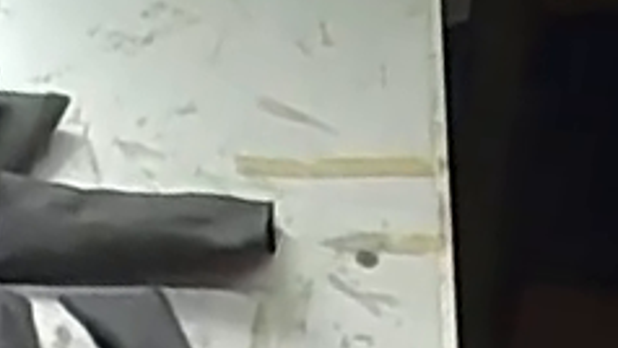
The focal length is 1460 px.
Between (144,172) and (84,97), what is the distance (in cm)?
5.1

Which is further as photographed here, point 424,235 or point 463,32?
point 463,32

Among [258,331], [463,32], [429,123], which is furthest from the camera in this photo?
[463,32]

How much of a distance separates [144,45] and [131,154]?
0.061 m

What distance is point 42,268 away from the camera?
20.71 inches

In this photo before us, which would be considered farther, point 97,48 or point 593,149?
point 593,149

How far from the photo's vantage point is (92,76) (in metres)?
0.600

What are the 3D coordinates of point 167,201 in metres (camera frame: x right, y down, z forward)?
(-0.052, 0.010, 0.535)

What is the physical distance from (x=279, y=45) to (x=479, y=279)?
59.3 centimetres

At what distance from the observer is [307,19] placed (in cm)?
62.6

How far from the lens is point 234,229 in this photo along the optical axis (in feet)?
1.695

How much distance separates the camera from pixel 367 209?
55.5cm

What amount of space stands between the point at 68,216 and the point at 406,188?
0.426 ft

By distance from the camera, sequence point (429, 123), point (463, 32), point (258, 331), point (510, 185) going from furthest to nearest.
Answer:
point (510, 185) > point (463, 32) > point (429, 123) > point (258, 331)

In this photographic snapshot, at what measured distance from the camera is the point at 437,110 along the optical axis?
1.928 ft

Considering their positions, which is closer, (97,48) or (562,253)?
(97,48)

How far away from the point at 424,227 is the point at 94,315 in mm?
132

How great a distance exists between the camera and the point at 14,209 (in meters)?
0.539

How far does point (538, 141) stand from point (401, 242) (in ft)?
1.728

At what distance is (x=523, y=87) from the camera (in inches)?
40.02

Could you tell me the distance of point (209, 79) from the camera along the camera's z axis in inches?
23.39

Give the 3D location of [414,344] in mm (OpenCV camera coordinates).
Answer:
(37, 60, 514)

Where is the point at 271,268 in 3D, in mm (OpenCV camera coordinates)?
(-14, 35, 536)
